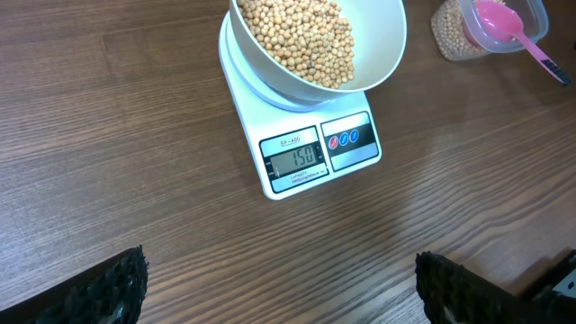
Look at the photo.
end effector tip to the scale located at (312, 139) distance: 224 millimetres
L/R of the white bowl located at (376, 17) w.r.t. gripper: Right
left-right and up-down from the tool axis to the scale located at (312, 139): 25 millimetres right, 42 millimetres down
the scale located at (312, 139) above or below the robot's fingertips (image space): Above
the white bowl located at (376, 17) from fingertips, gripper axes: 89 millimetres right, 75 millimetres up, 262 millimetres forward
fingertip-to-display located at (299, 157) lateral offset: 10 millimetres right
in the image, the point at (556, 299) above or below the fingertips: Below
